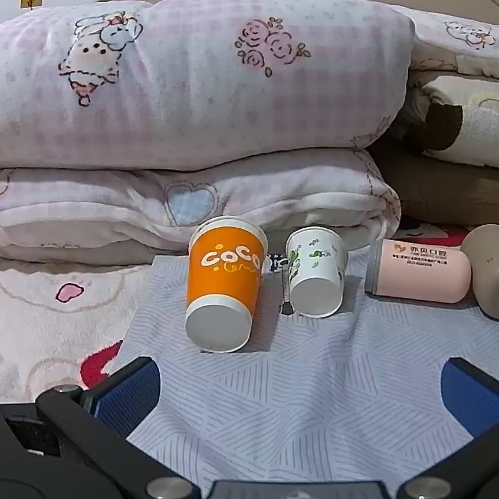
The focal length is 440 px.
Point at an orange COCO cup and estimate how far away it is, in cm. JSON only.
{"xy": [226, 247], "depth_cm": 42.8}
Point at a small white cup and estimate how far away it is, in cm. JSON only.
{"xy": [318, 258], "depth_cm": 43.9}
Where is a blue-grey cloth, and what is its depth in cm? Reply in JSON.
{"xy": [341, 396], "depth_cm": 34.6}
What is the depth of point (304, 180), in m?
0.534
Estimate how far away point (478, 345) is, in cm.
40.4
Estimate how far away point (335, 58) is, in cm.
47.0
